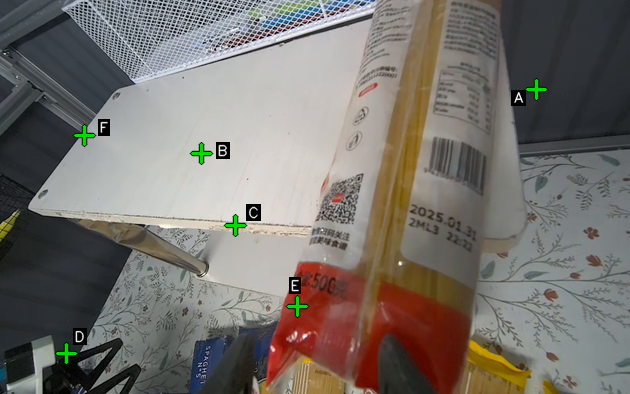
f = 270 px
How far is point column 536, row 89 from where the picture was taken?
0.418m

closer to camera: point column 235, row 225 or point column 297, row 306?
Point column 297, row 306

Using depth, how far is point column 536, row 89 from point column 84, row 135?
0.671m

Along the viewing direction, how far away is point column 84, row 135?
0.382m

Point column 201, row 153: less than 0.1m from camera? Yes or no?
No

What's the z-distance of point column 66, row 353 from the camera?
0.693m

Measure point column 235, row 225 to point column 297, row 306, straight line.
0.097m

